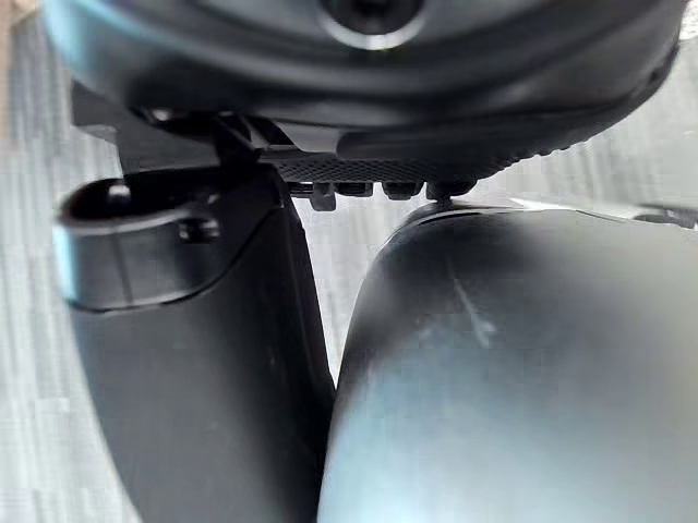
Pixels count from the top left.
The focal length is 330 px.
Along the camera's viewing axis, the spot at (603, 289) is 6 centimetres out.
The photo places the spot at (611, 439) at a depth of 5 centimetres.
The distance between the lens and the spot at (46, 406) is 93 centimetres.
